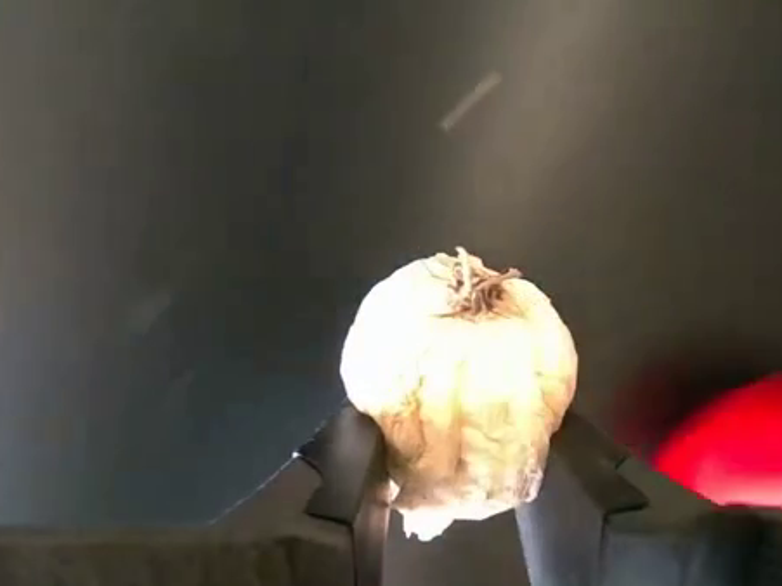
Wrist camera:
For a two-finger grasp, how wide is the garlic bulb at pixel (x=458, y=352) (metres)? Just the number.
0.034
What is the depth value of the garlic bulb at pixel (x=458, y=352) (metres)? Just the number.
0.084
